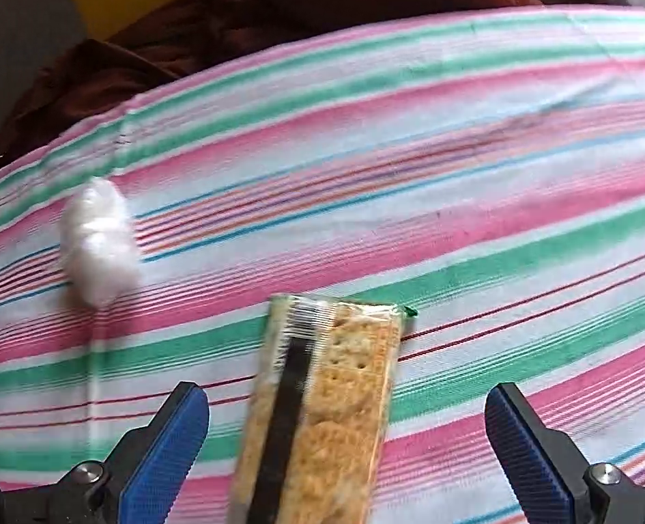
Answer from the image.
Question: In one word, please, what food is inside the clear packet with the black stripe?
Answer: Crackers

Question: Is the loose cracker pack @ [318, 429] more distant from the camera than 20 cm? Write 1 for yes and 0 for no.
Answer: 0

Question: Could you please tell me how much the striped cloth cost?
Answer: I can't tell the cloth's price from the photo.

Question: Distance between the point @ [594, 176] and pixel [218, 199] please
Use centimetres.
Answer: 19.5 cm

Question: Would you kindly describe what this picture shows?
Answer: A clear packet of crackers and a crumpled white wad lie on a cloth with pink, green and blue stripes, with two blue-padded gripper fingers at the bottom and dark brown fabric at the top.

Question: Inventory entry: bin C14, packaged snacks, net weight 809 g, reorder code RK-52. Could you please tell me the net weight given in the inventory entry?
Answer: The net weight given is 809 g.

